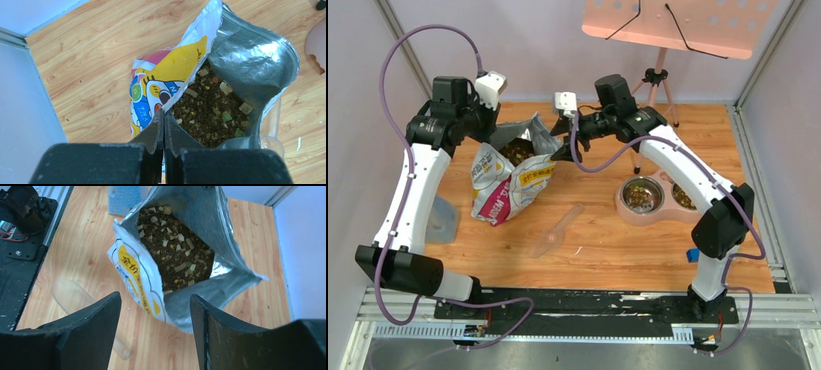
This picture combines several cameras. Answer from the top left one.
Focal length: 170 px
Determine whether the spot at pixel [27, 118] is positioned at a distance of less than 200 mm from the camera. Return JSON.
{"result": false}
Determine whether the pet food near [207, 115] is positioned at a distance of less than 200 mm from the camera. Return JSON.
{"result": false}
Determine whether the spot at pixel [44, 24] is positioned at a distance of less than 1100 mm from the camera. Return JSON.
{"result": true}
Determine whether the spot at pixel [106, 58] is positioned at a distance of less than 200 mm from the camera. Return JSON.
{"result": false}
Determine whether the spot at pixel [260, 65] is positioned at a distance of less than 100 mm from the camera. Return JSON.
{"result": false}
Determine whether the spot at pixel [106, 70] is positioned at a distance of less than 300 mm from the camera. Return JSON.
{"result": false}
